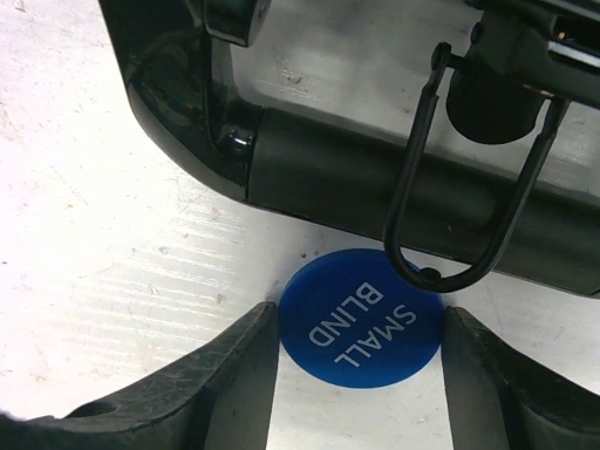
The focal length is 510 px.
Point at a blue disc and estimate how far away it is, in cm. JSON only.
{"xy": [361, 322], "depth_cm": 14.3}
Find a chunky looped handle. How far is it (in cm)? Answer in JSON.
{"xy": [427, 279], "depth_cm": 11.4}
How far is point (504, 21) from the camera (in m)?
0.072
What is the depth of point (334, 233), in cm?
13.7
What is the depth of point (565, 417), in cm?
6.9
